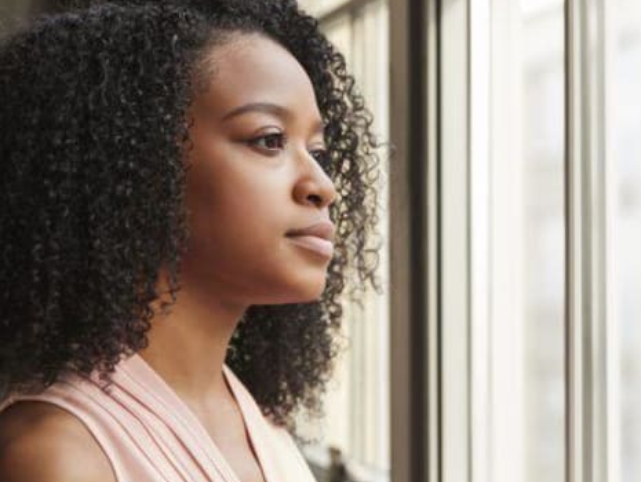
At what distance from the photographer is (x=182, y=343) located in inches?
41.8

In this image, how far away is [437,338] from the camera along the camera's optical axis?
158 centimetres

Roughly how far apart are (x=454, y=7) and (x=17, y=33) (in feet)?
2.26

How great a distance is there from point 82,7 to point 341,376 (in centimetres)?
104

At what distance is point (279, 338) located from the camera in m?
1.33

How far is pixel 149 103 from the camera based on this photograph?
1.02 m

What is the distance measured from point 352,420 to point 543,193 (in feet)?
83.8

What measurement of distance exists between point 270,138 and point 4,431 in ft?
1.09

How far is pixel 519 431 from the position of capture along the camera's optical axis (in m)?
1.72

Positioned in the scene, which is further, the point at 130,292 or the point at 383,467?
the point at 383,467

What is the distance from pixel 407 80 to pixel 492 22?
0.15 m

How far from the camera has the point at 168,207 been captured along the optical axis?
1.00 meters

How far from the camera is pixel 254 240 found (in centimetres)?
100

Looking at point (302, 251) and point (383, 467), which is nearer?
point (302, 251)

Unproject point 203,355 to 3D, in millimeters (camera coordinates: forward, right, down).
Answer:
(1072, -108, 106)

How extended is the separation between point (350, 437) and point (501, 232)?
589 mm

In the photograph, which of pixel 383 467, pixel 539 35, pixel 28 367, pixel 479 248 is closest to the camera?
pixel 28 367

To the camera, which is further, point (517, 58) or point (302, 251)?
point (517, 58)

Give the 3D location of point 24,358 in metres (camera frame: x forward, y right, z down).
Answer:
(1.00, -0.25, 0.10)

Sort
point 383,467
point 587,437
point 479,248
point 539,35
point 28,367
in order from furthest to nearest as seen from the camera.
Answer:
point 539,35
point 383,467
point 479,248
point 587,437
point 28,367

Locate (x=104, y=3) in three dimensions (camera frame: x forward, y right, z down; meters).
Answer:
(1.15, -0.21, -0.23)

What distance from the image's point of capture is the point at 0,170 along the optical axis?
103 cm

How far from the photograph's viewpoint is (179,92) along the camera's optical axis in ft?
3.36
